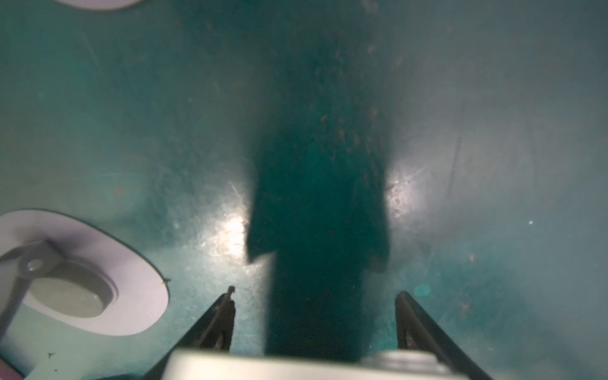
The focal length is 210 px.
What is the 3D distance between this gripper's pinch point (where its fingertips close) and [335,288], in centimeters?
2.2

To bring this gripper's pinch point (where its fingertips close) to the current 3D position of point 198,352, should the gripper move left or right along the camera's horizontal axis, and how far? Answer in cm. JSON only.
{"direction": "left", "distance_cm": 3.4}

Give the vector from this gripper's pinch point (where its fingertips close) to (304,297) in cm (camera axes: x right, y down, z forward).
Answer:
(-0.4, 0.8, 2.1)

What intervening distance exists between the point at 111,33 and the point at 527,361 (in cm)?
27.1

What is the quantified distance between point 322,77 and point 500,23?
5.3 centimetres

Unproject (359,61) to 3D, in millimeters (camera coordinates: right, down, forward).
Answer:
(14, -35, 66)

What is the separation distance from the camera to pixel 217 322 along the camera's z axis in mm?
78

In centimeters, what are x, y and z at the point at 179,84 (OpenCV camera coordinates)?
(-4.4, -3.0, 6.9)

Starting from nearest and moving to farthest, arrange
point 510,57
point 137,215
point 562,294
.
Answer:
1. point 510,57
2. point 137,215
3. point 562,294

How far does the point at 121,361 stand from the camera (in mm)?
147

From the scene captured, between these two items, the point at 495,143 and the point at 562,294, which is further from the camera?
the point at 562,294

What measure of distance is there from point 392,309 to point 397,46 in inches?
4.74

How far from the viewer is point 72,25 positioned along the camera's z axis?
0.204ft

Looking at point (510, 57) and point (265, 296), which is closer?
point (510, 57)

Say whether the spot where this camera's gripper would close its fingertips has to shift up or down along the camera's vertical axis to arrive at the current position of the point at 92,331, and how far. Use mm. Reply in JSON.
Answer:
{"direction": "down", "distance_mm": 33}

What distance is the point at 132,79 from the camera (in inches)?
2.69

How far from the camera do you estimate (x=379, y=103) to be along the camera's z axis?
0.071 metres

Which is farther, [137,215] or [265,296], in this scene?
[265,296]

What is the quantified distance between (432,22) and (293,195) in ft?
0.226

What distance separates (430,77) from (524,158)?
0.162ft

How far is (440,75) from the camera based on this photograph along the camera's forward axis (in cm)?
6.8

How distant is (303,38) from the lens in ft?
0.208

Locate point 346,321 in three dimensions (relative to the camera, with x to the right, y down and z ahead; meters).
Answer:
(0.019, 0.076, 0.125)

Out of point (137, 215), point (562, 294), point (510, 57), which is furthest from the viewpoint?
point (562, 294)

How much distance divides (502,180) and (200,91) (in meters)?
0.116

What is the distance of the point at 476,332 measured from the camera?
130 mm

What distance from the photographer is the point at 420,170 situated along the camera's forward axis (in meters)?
0.082
